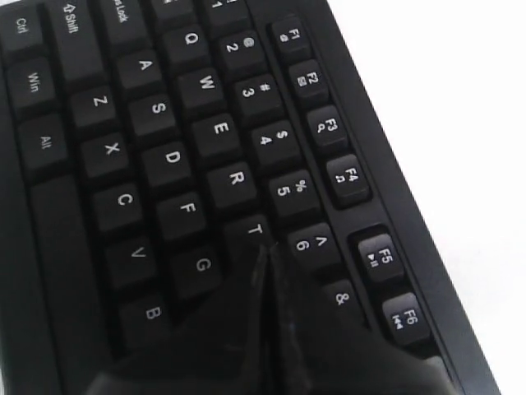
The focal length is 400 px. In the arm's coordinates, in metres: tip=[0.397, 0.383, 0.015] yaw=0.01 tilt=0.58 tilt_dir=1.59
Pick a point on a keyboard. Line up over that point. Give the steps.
Keyboard: pixel (179, 133)
Where the gripper would land: (267, 293)
Error right in the picture ≈ -0.031 m
Error up in the picture ≈ 0.053 m
Picture right, in the arm's axes = (cos(yaw), sin(yaw)) = (cos(0.01), sin(0.01)) = (1.000, 0.010)
Picture up, in the arm's axes = (-sin(yaw), cos(yaw)) = (-0.010, 1.000)
Move = error right × picture right + error up × picture up = -0.031 × (1.000, 0.010) + 0.053 × (-0.010, 1.000) = (-0.032, 0.053) m
Goal = tip + move = (0.397, 0.383) + (-0.032, 0.053) = (0.365, 0.436) m
Distance to move = √((-0.032)² + 0.053²) = 0.062 m
Already lined up (within 0.02 m)? 0.062 ≥ 0.02, so no
